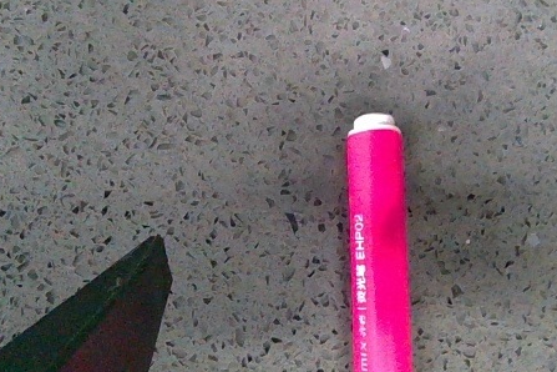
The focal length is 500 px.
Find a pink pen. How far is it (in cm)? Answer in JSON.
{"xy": [378, 221], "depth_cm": 12.7}
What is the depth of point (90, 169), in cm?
13.6
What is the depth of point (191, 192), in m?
0.137
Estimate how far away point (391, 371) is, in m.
0.120
